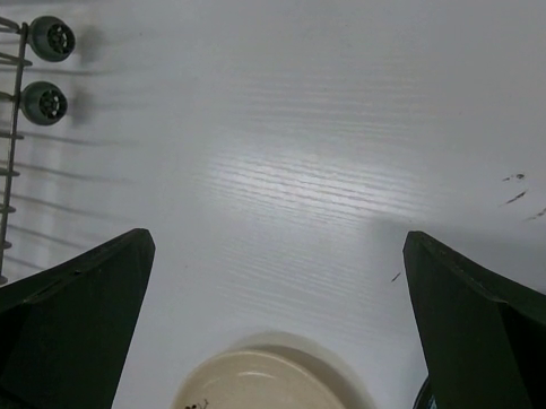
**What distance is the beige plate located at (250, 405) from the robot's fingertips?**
198 millimeters

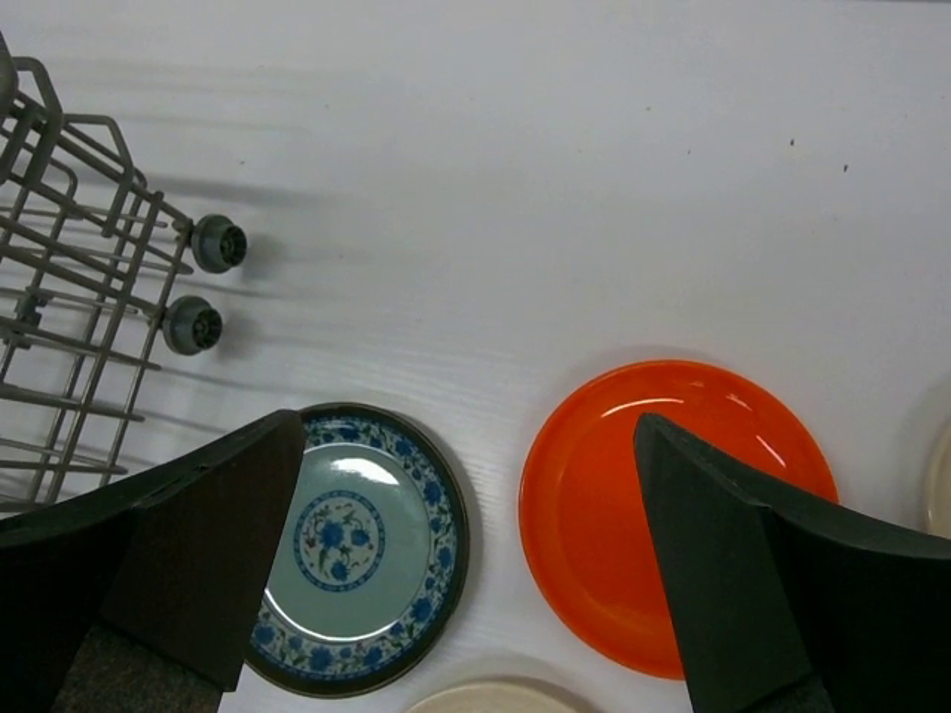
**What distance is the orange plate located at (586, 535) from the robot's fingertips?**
175 millimeters

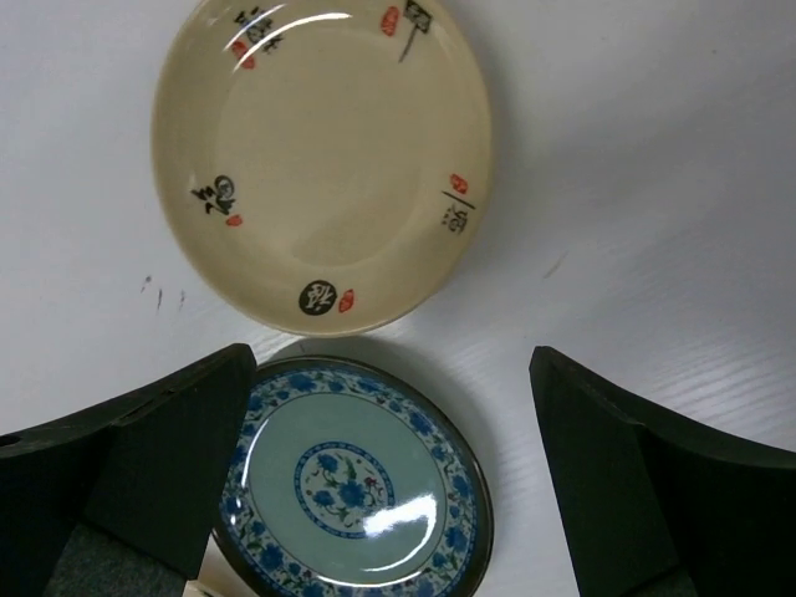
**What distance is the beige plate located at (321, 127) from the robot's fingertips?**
114 millimeters

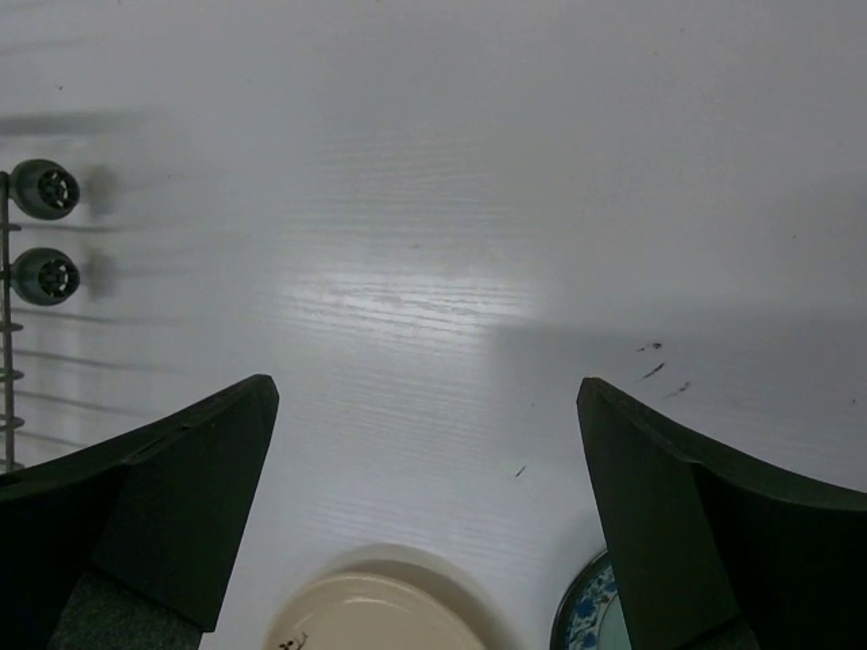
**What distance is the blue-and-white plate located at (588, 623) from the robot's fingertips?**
175 millimeters

